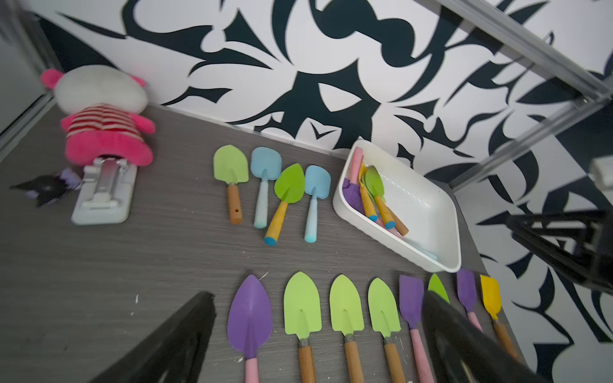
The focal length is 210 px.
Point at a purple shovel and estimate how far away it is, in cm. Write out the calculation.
Location: (250, 318)
Endpoints: (227, 328), (272, 328)
Size in pixels = 272 - 227 = 45 px
True size: about 7.1 cm
Depth = focal length * true size / size in pixels = 210 * 7.1 / 45 = 33.1 cm
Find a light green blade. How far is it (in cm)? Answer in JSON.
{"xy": [301, 297], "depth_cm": 40.5}
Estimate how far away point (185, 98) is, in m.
0.51
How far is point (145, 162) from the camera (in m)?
0.40
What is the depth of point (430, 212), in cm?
68.4
